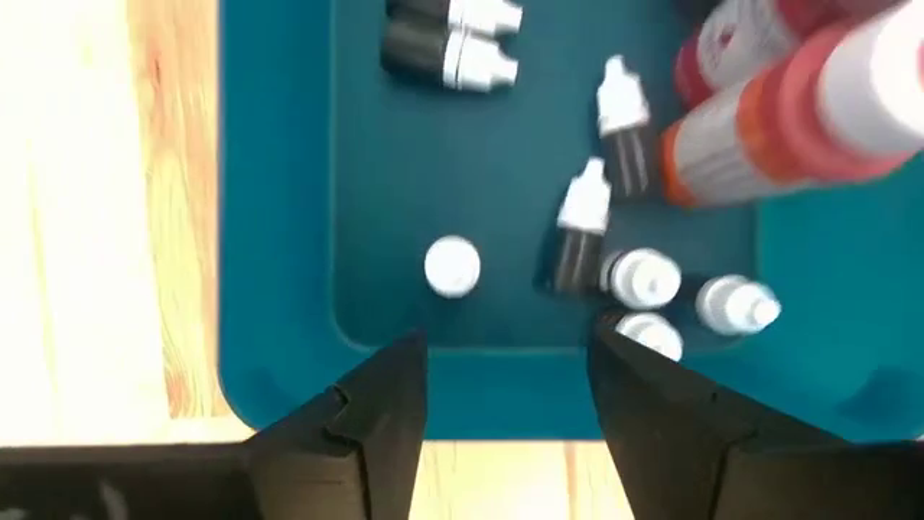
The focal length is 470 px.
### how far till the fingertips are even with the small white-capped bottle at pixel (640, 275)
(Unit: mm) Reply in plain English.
Depth-wise, along the approach, the small white-capped bottle at pixel (640, 275) lies in front of the fingers by 37 millimetres.

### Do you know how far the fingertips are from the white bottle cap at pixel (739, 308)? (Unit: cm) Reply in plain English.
The gap between the jaw tips and the white bottle cap at pixel (739, 308) is about 8.0 centimetres.

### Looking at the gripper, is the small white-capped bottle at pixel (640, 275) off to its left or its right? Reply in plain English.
In this image, the small white-capped bottle at pixel (640, 275) sits on the gripper's right.

